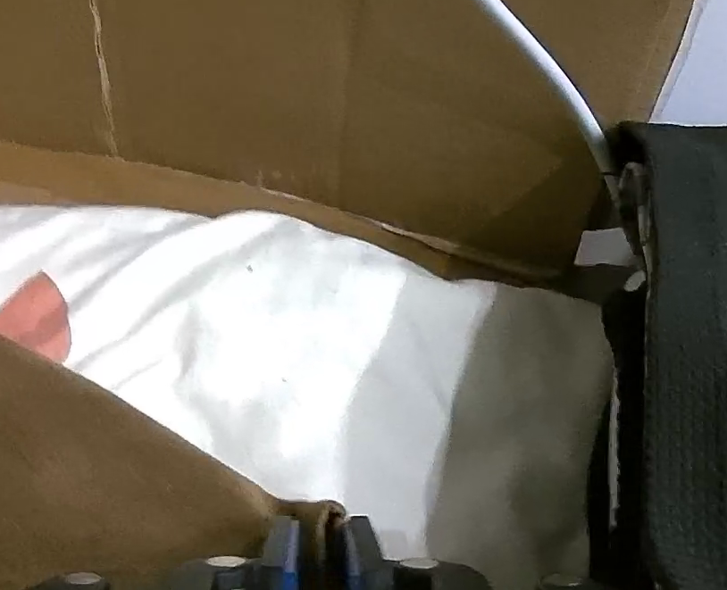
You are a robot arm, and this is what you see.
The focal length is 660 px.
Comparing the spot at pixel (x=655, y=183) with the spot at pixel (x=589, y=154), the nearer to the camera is the spot at pixel (x=655, y=183).
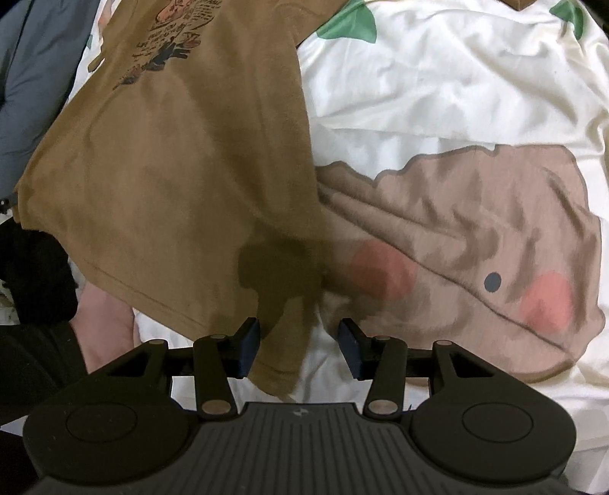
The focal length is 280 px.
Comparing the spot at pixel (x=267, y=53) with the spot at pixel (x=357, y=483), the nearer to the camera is the spot at pixel (x=357, y=483).
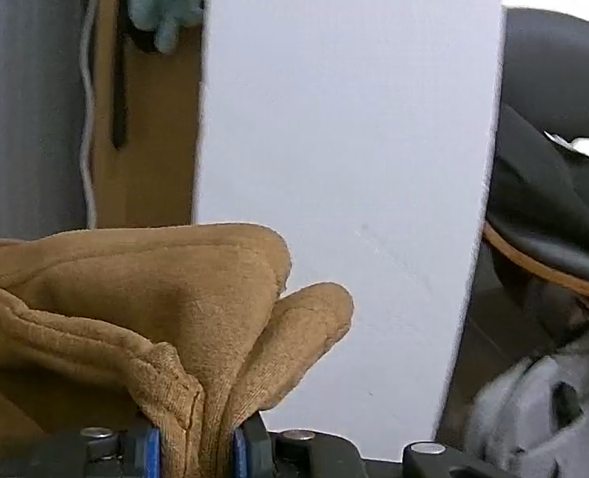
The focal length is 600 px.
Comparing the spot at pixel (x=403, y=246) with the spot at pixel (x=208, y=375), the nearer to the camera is the spot at pixel (x=208, y=375).
